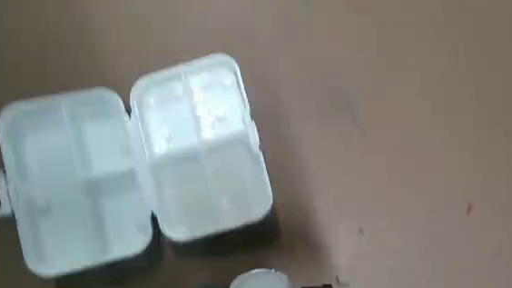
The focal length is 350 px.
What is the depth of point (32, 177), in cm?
21.6
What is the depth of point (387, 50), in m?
0.249
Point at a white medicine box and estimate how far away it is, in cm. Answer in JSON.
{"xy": [91, 169], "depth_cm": 22.3}
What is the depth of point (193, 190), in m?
0.221
